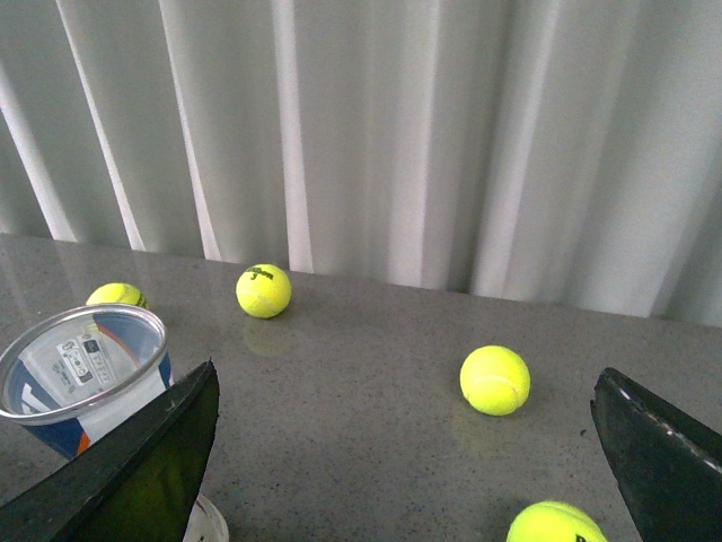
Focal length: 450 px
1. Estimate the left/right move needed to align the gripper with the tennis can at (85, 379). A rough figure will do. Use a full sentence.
Compared with the fingertips, the tennis can at (85, 379) sits off to the side by 161 millimeters to the left.
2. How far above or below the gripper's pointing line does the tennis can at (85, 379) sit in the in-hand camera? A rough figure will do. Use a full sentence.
In the tool frame, the up-or-down offset from the tool line to the tennis can at (85, 379) is 103 millimeters down.
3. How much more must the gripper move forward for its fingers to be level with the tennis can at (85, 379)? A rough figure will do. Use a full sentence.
Depth-wise, along the approach, the tennis can at (85, 379) lies in front of the fingers by 108 millimeters.
